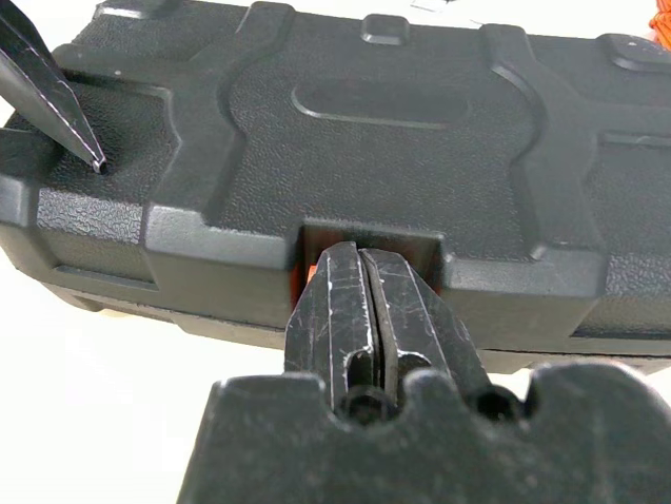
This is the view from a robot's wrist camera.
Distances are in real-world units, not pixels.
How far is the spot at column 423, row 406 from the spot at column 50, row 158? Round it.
Best guess: 11 cm.

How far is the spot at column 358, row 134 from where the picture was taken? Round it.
12 cm or so.

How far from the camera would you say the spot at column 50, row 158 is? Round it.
I'd estimate 11 cm.

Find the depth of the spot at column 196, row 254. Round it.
Depth: 10 cm.

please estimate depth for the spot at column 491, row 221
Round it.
Maybe 11 cm.

